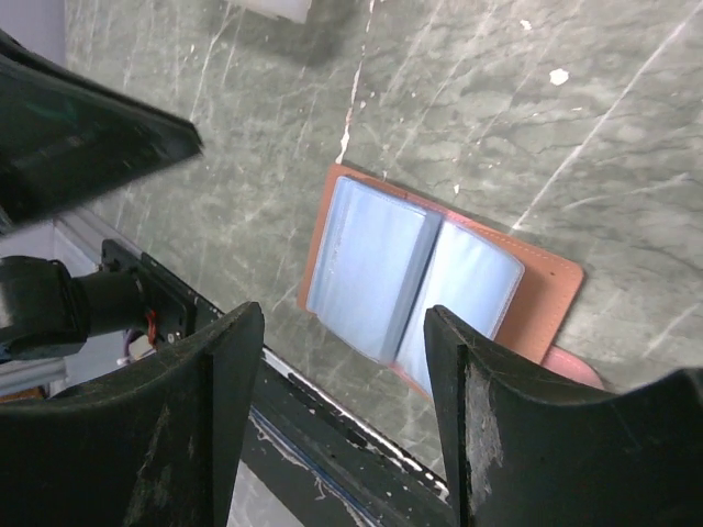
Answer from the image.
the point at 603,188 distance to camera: 18.4 cm
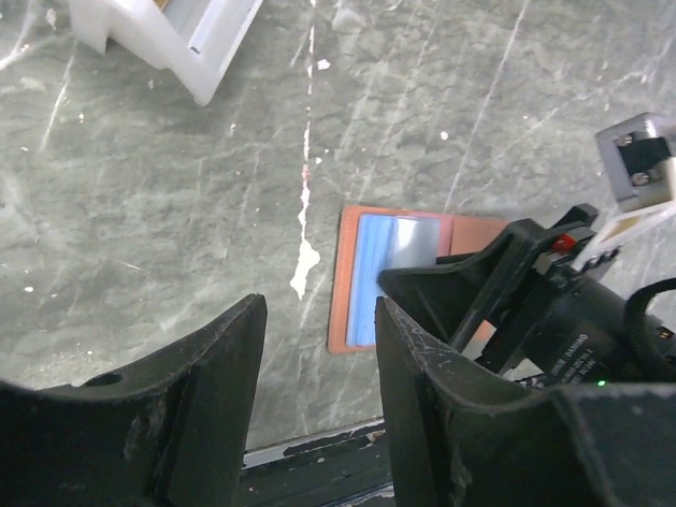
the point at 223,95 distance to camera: 23.9 cm
